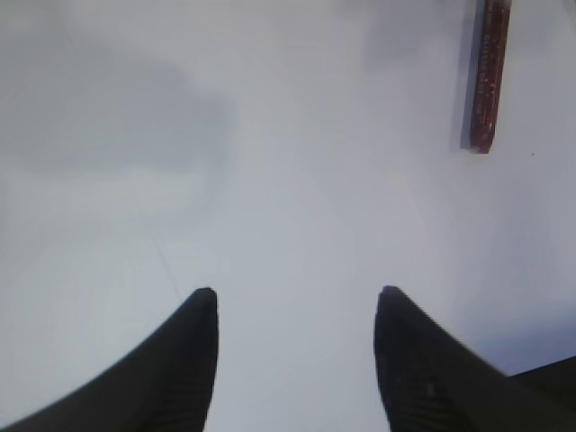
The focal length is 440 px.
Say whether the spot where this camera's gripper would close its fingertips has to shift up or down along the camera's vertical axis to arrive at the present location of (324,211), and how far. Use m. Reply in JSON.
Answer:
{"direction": "up", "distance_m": 0.025}

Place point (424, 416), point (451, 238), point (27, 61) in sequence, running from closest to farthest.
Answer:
point (424, 416) < point (27, 61) < point (451, 238)

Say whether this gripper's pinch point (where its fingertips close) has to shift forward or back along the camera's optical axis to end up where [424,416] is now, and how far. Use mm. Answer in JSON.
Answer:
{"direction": "back", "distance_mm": 37}

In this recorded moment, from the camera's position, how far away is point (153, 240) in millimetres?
280

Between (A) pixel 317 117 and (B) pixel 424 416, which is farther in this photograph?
(A) pixel 317 117

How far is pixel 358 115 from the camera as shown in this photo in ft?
0.894

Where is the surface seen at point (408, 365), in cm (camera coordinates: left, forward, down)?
(-2.5, 9.3, 3.4)

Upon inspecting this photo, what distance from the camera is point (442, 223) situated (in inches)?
11.35

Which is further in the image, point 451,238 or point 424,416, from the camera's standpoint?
point 451,238

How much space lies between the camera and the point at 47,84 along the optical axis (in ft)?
0.853

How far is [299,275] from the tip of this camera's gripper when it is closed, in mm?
170

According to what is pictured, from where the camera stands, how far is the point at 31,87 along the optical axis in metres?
0.260

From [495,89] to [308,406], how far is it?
238 mm

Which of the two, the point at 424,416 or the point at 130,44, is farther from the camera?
the point at 130,44

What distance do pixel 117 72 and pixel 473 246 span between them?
0.247m

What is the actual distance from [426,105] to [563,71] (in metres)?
0.087

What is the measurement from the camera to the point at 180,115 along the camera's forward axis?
0.267 meters

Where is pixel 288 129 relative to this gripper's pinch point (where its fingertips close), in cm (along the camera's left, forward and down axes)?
(0.2, 15.1, -7.6)

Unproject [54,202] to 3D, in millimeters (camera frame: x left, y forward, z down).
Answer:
(143, 273, 0)

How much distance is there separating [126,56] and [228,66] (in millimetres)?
59

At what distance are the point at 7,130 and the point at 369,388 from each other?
28.3 cm

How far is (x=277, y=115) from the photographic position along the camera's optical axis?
0.270 metres

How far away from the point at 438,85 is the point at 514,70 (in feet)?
0.154

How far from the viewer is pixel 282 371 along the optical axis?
0.302 metres

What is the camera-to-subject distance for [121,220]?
0.277 meters

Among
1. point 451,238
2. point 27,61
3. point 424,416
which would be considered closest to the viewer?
point 424,416

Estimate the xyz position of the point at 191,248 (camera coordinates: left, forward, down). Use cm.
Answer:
(6.2, 28.2, 3.0)
